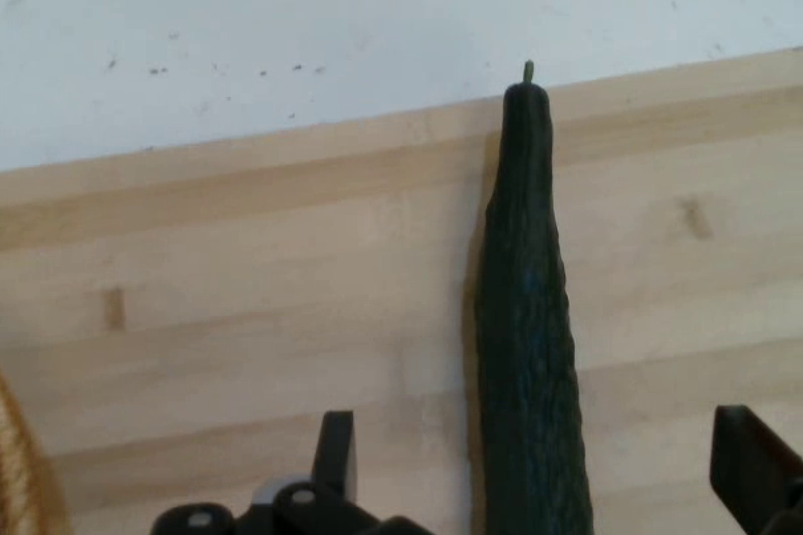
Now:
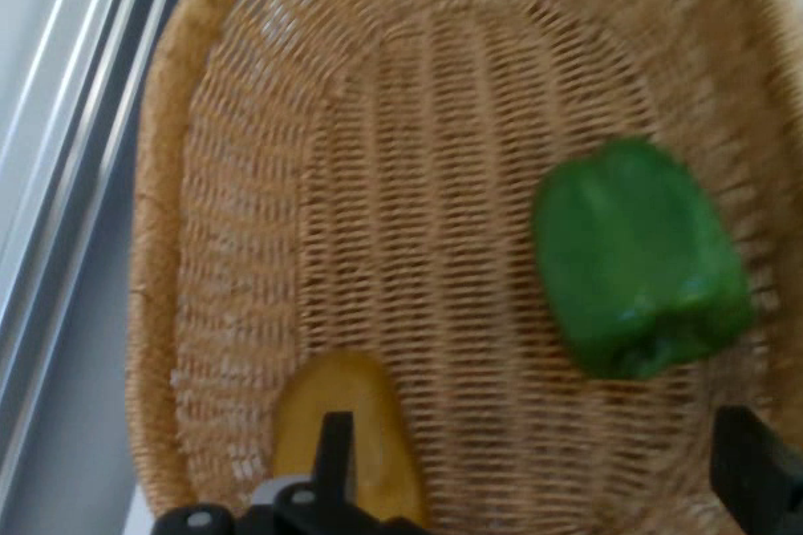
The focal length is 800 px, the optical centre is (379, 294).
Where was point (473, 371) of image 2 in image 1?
out of view
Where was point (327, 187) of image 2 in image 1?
out of view
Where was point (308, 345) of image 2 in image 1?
out of view
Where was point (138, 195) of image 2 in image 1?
out of view
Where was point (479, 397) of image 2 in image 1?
out of view
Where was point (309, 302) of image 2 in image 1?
out of view
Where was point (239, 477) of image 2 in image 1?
out of view
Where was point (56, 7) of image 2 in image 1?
out of view
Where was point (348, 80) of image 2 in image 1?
out of view
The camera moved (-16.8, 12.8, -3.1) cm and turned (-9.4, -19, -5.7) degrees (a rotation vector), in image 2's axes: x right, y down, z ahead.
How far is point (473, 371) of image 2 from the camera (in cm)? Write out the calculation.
In image 1: out of view, so can't triangulate
Estimated depth ≈ 34.8 cm
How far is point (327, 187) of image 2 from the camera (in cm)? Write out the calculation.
In image 1: out of view, so can't triangulate
Estimated depth ≈ 39.8 cm
